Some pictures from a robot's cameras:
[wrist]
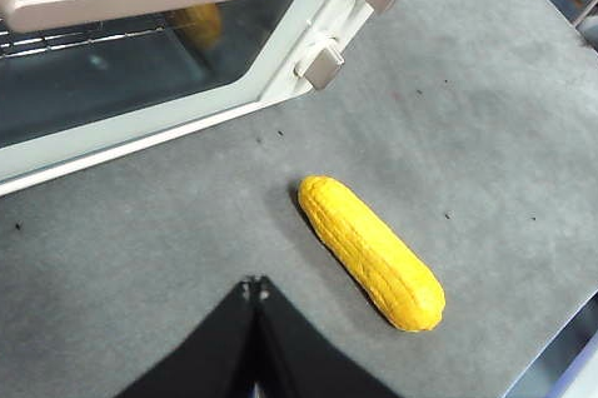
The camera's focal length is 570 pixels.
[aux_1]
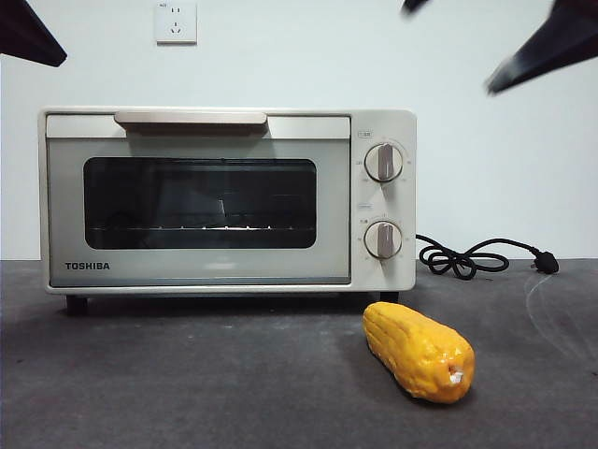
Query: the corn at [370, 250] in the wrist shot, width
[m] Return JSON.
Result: {"answer_m": 0.042}
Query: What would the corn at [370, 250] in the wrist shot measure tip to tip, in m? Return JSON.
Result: {"answer_m": 0.137}
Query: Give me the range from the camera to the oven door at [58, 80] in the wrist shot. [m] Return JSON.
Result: {"answer_m": 0.323}
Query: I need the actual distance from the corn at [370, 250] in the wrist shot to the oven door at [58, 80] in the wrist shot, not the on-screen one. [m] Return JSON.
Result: {"answer_m": 0.231}
